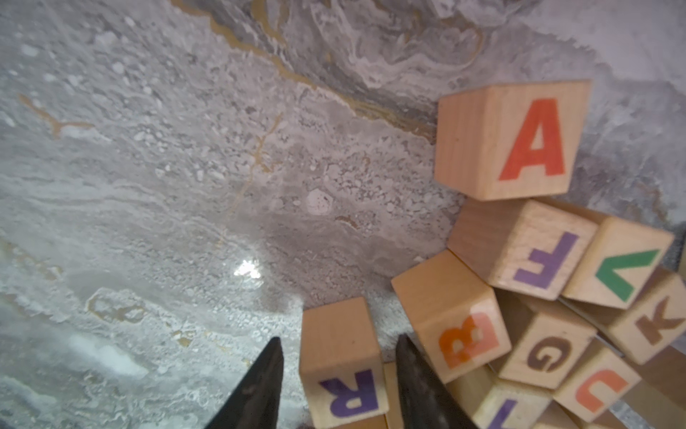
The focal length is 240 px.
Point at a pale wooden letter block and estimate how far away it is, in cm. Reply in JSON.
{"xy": [448, 302], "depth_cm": 8.4}
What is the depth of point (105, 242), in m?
0.09
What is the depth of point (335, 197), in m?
0.10
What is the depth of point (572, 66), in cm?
9.1
